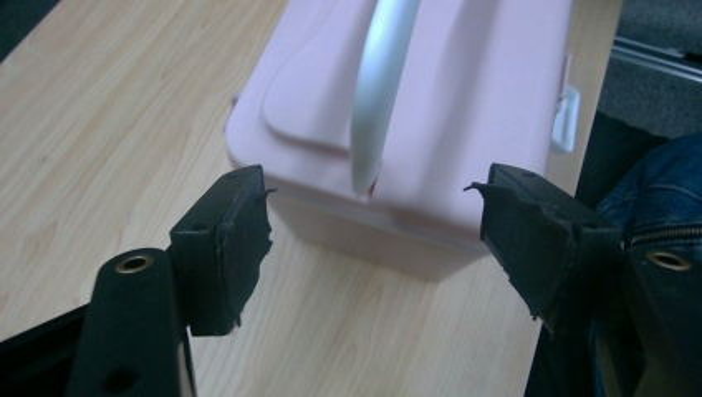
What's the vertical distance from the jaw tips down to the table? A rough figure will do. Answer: 20 cm
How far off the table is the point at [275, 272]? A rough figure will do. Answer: 0 cm
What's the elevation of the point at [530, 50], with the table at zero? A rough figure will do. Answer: 14 cm
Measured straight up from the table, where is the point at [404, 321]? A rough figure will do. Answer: 0 cm
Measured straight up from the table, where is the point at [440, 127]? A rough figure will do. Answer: 14 cm
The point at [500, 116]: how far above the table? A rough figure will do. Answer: 13 cm
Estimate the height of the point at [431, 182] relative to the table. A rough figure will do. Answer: 14 cm
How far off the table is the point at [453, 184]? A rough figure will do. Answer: 14 cm
